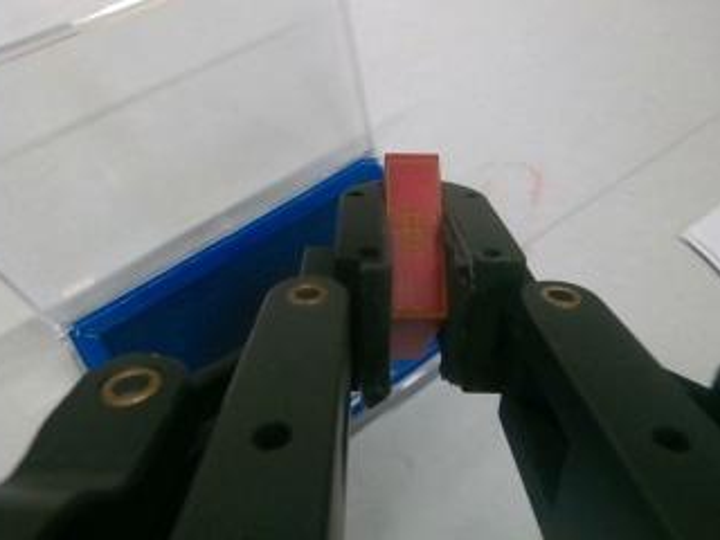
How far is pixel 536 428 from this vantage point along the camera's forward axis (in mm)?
76

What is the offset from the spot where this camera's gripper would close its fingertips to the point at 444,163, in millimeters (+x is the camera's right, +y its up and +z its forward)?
(31, 45, 117)

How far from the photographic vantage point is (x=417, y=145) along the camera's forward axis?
0.750 ft

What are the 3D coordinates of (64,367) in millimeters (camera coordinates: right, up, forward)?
(-108, -36, 181)

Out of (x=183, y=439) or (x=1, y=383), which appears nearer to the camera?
(x=183, y=439)

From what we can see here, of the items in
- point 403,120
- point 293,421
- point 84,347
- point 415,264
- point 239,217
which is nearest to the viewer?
point 293,421

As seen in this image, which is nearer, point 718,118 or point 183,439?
point 183,439

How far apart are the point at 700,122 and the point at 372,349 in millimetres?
246

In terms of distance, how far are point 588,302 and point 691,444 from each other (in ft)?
0.096

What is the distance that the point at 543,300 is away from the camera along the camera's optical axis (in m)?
0.078

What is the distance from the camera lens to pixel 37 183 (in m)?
0.211

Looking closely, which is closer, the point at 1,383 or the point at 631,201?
the point at 1,383

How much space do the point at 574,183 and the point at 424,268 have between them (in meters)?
0.156

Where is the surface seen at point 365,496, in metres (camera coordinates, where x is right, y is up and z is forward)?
(0.002, -0.078, 0.168)

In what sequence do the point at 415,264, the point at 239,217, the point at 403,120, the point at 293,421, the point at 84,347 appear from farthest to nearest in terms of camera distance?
the point at 403,120, the point at 239,217, the point at 84,347, the point at 415,264, the point at 293,421

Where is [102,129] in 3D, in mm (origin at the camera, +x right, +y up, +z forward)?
(-116, 64, 223)

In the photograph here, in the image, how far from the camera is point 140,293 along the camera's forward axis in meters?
0.176

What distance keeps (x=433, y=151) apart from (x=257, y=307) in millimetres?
110

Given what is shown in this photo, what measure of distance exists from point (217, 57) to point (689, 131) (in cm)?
23.9

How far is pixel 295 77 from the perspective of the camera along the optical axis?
0.789ft

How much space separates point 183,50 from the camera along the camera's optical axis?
0.244m

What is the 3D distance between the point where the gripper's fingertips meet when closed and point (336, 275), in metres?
0.023

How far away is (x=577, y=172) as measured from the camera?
22.6 cm

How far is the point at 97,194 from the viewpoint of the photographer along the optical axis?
0.210 m

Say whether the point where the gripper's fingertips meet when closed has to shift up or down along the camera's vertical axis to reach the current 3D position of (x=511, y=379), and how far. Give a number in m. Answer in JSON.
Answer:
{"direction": "down", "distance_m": 0.024}

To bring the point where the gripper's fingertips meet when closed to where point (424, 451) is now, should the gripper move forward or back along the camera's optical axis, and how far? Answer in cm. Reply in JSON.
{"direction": "forward", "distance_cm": 6.8}

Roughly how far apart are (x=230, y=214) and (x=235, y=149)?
3.4cm
